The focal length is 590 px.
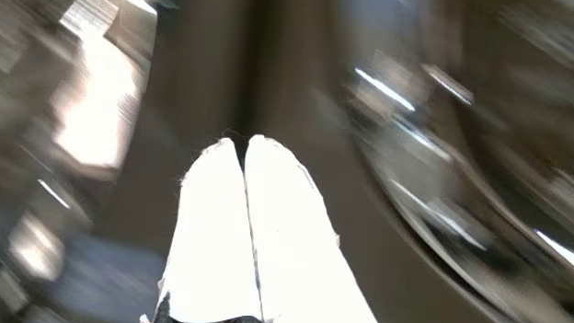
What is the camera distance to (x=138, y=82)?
0.58m

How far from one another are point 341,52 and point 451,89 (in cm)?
8.8

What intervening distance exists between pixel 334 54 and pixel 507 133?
14.1cm

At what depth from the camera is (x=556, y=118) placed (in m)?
0.45

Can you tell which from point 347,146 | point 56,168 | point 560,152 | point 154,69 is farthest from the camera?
point 56,168

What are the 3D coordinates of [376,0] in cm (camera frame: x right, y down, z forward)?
(6.4, -11.9, 46.1)

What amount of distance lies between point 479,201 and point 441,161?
0.133 feet

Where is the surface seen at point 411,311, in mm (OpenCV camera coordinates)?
(102, 125, 517)

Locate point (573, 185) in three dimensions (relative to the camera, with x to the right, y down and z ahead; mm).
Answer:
(197, 17, 452)

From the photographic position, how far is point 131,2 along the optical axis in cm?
55.5

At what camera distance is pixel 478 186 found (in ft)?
1.53

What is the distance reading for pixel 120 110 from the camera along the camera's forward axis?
598mm

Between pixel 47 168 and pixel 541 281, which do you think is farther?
pixel 47 168

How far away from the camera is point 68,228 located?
25.58 inches

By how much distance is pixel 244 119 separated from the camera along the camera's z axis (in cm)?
58.6

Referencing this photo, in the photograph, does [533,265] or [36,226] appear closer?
[533,265]

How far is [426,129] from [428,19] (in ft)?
0.26

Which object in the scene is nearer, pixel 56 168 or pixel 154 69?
pixel 154 69

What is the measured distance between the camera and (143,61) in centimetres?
57.3

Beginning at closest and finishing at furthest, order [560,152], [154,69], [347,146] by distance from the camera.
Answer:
[560,152]
[347,146]
[154,69]

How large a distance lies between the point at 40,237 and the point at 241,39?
13.22 inches

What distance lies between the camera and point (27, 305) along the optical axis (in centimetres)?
69.9
